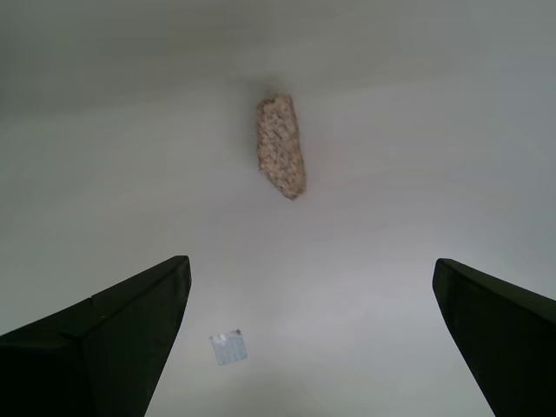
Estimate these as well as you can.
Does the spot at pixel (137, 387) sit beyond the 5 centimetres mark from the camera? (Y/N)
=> Y
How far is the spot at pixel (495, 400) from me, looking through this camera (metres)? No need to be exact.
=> Looks like 0.08 metres.
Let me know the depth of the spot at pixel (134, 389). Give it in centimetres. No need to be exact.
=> The depth is 8 centimetres.
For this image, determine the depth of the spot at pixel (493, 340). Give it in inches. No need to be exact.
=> 3 inches from the camera.
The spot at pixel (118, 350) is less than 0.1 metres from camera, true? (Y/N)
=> Y
